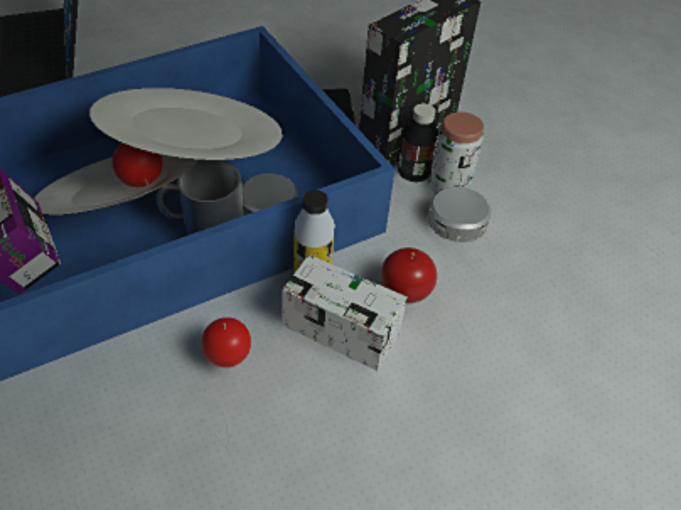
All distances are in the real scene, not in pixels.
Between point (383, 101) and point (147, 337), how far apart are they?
471 mm

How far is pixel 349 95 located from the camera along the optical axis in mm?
1221

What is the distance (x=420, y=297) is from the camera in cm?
90.3

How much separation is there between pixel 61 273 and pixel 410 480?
526mm

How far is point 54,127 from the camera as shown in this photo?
106.2cm

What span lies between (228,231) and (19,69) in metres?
0.660

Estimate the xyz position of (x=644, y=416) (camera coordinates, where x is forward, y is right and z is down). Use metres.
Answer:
(0.848, 0.345, 0.184)

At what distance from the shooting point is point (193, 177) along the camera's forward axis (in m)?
0.959

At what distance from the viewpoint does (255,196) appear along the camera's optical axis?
100.1 cm

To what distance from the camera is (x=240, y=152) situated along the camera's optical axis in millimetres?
907

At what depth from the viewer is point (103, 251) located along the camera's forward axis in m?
0.961

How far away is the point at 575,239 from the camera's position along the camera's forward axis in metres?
1.029

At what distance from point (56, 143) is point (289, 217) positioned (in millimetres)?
453

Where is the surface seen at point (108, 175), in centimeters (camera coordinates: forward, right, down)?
(102.0, -34.4, -11.8)

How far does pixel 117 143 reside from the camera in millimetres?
1115

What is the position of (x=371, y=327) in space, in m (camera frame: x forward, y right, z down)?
(0.815, 0.035, 0.082)

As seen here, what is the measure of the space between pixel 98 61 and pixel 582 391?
98.6cm
